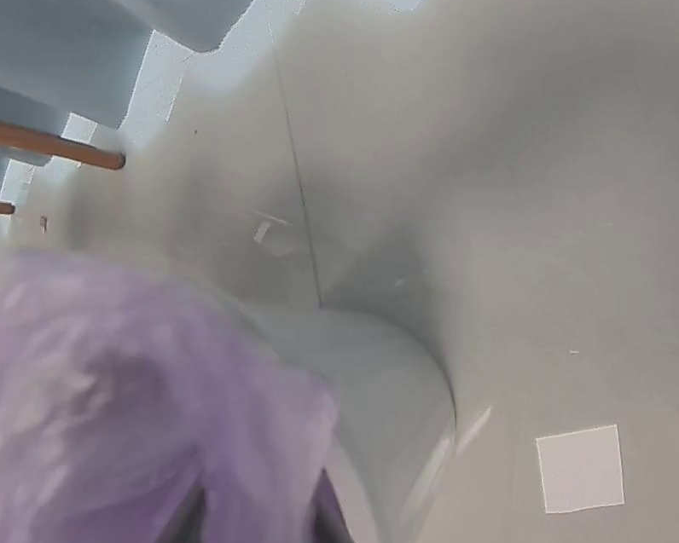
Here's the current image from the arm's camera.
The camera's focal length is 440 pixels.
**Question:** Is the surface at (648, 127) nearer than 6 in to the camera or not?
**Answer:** nope

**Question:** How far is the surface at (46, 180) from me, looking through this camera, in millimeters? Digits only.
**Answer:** 659

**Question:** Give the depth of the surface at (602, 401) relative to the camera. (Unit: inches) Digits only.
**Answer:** 12.1

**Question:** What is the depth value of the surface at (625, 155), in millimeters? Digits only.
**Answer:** 307

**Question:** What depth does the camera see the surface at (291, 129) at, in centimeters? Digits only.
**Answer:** 44.1

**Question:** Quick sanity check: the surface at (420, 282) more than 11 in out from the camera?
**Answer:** yep

